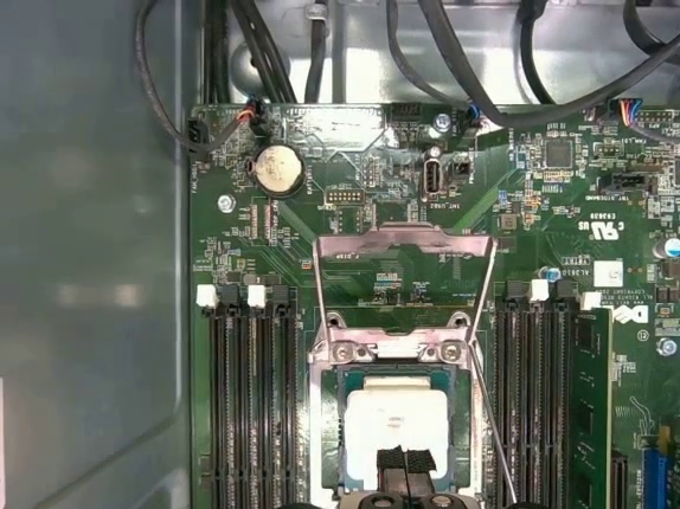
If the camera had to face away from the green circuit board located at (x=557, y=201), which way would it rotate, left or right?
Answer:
left
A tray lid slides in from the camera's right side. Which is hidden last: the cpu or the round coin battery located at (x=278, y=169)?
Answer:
the round coin battery
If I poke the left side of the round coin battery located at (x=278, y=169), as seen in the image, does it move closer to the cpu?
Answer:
yes
